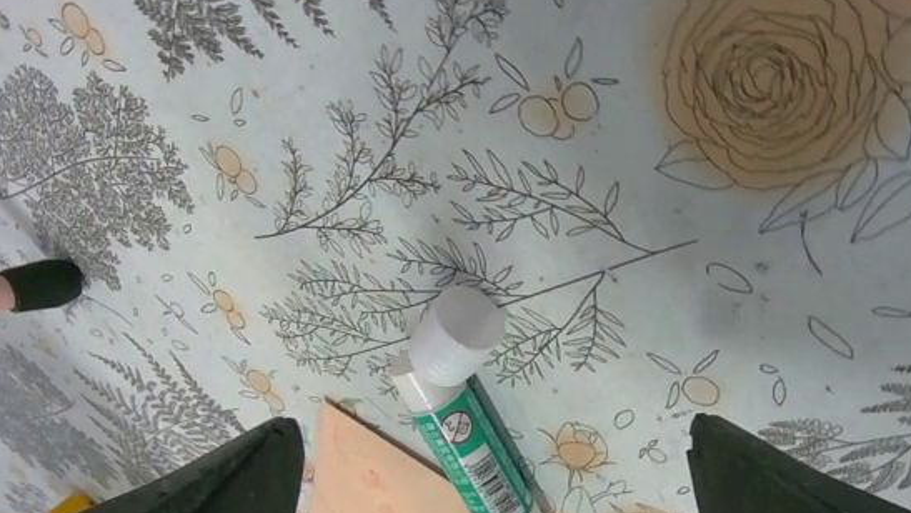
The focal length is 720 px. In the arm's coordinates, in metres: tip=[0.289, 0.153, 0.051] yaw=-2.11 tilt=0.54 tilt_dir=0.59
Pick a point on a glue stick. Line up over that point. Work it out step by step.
Glue stick: pixel (458, 332)
Where the gripper would land: (585, 315)
Offset right in the picture ≈ -0.030 m
Offset up in the picture ≈ -0.008 m
Picture right, in the arm's axes = (cos(yaw), sin(yaw)) = (cos(-2.11), sin(-2.11)) = (-0.513, -0.858)
Picture up, in the arm's axes = (-sin(yaw), cos(yaw)) = (0.858, -0.513)
Move = offset right × picture right + offset up × picture up = -0.030 × (-0.513, -0.858) + (-0.008) × (0.858, -0.513) = (0.009, 0.030) m
New position = tip + move = (0.289, 0.153) + (0.009, 0.030) = (0.298, 0.183) m
Length of the move = √(0.009² + 0.030²) = 0.031 m
Already lined up (within 0.02 m)? 0.031 ≥ 0.02, so no
